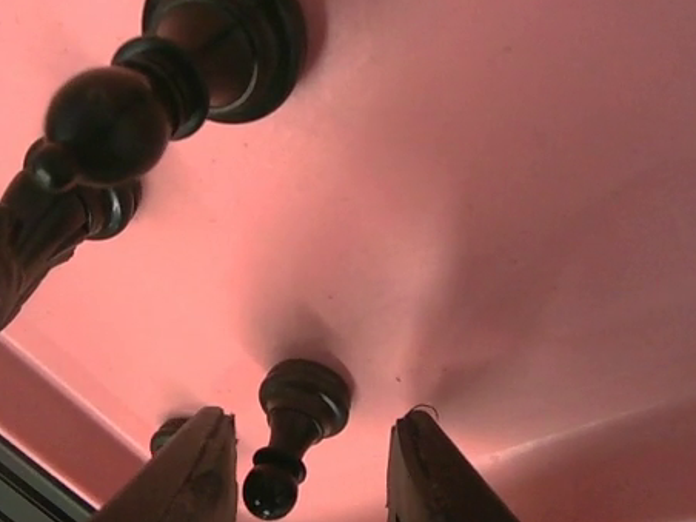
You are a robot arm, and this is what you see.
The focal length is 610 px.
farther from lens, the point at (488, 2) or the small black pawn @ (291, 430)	small black pawn @ (291, 430)
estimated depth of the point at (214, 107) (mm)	66
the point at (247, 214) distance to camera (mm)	87
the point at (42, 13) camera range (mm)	76
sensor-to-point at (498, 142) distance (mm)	71
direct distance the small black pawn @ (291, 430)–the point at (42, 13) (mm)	71
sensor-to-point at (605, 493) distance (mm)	92
